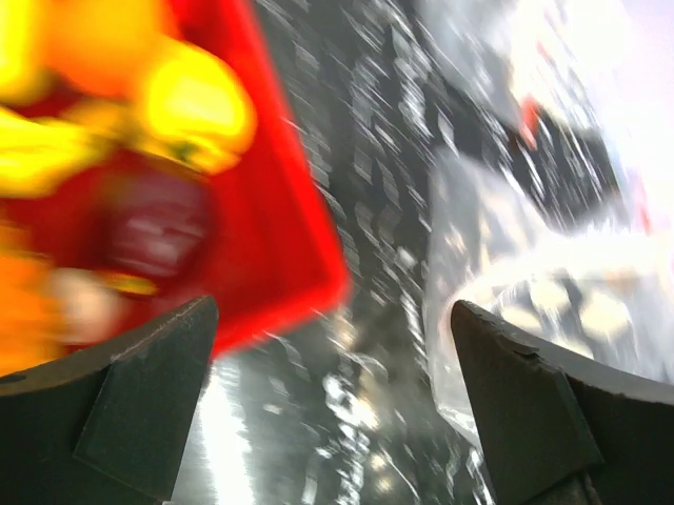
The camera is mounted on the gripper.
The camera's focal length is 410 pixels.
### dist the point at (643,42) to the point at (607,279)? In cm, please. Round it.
39 cm.

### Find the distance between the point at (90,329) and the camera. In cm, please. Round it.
24 cm.

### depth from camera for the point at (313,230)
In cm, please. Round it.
28 cm.

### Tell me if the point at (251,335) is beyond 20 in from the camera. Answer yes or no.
No.

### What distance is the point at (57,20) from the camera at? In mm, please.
231 mm.

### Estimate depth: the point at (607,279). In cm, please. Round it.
57 cm.

